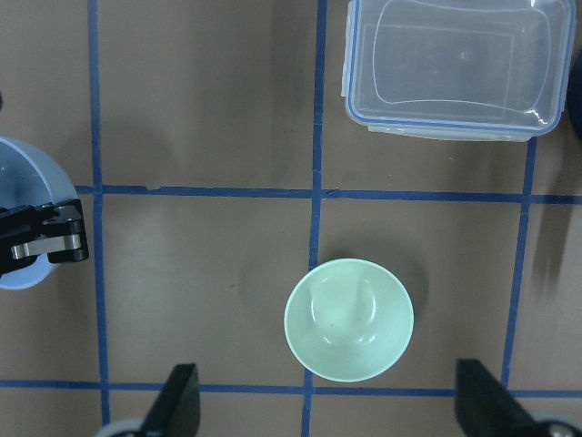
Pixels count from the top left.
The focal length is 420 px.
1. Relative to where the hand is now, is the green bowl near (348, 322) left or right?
My answer: right.
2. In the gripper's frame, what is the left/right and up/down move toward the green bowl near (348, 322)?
Move the gripper 0.052m right and 0.101m down.
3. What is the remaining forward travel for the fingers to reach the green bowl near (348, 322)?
0.326m from the fingertips.
